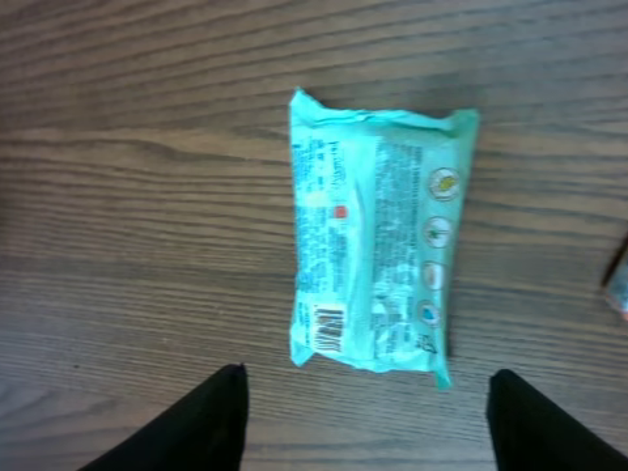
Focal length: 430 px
Is the gripper going to be short of the packet at x=382, y=161 even after moving 2 inches in the direction it points?
[a] Yes
[b] No
Answer: a
to point at the packet at x=382, y=161 how must the gripper move in left right and up down
[a] 0.1 inches right / 1.1 inches up
[b] 0.1 inches right / 1.1 inches down
Answer: a
